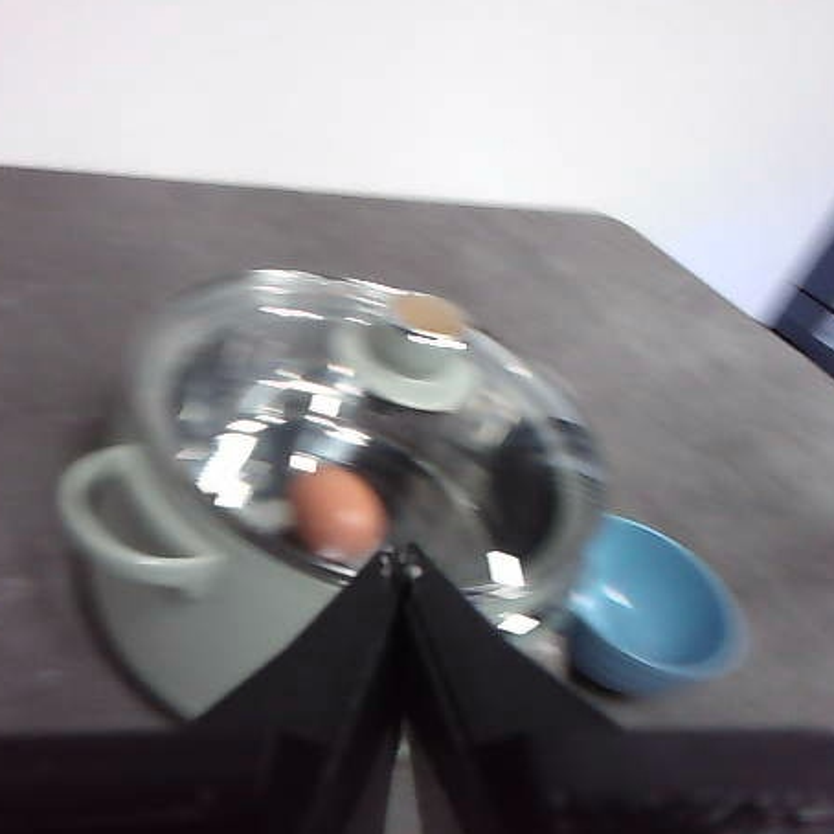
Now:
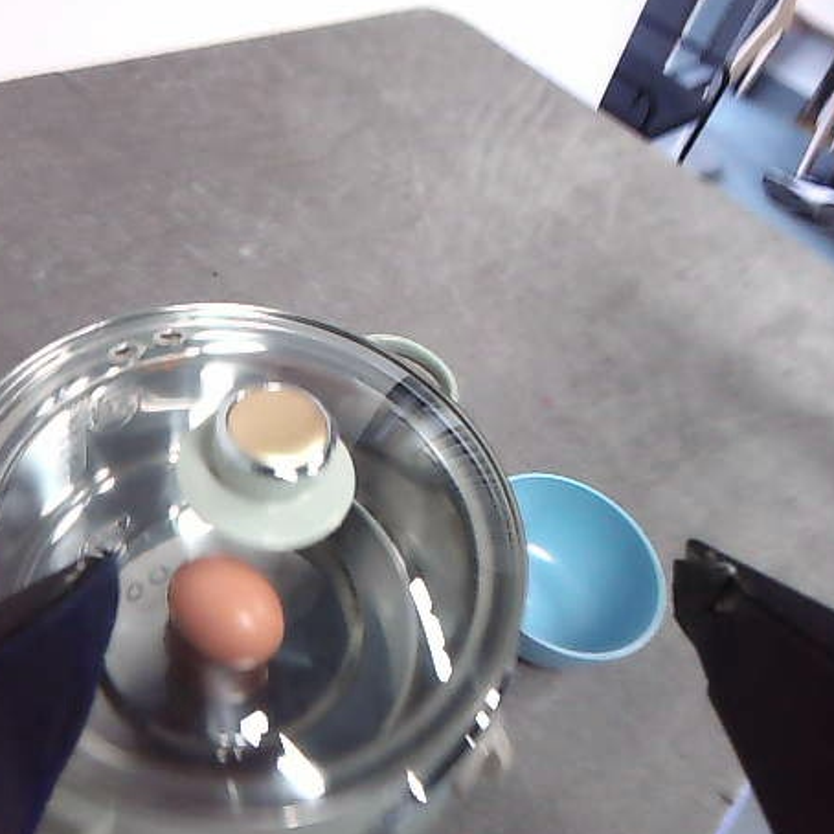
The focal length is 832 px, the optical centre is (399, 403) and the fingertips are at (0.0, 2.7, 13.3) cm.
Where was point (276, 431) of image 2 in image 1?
[426, 320]
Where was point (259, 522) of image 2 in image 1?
[394, 384]
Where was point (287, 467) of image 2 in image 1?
[429, 340]
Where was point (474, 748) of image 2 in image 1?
[533, 634]
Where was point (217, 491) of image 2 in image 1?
[369, 361]
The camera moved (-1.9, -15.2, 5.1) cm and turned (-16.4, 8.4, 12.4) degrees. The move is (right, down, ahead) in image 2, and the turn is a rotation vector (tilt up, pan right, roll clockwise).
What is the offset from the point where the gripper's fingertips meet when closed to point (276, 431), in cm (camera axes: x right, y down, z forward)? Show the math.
Match in image 1: (426, 320)
Lens distortion: small
With the camera's turn undone = (426, 320) rotated by (16.4, -8.4, -12.4) degrees = (254, 75)
Disparity in y = 75 − 431 = -356 px
Pixels from centre = 75 − 403 = -328 px
Depth = (focal length × move down − pixels from centre × move ahead) / disparity = (832 × (-15.2) − (-328) × 5.1) / (-356) = (-12646.4 − (-1672.8)) / (-356) = -10973.6 / (-356) = 30.8 cm
Right of the camera = (x − centre x) × depth / focal length = (276 − 399) × 30.8 / 832 = -4.6 cm
Down from the camera = (y − centre y) × depth / focal length = (431 − 403) × 30.8 / 832 = 1.0 cm
From the fingertips = (right, down, depth) − fingertips = (-4.6, 1.0, 30.8) − (0.0, 2.7, 13.3) = (-4.6, -1.7, 17.5) cm
Is that point where the fingertips would close? no
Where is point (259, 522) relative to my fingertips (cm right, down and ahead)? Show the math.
Match in image 1: (394, 384)
Lens distortion: small
With the camera's turn undone = (394, 384) rotated by (16.4, -8.4, -12.4) degrees = (237, 153)
Disparity in y = 153 − 522 = -369 px
Pixels from centre = 153 − 403 = -250 px
Depth = (focal length × move down − pixels from centre × move ahead) / disparity = (832 × (-15.2) − (-250) × 5.1) / (-369) = (-12646.4 − (-1275)) / (-369) = -11371.4 / (-369) = 30.8 cm
Right of the camera = (x − centre x) × depth / focal length = (259 − 399) × 30.8 / 832 = -5.2 cm
Down from the camera = (y − centre y) × depth / focal length = (522 − 403) × 30.8 / 832 = 4.4 cm
From the fingertips = (right, down, depth) − fingertips = (-5.2, 4.4, 30.8) − (0.0, 2.7, 13.3) = (-5.2, 1.7, 17.5) cm
Is that point where the fingertips would close? no
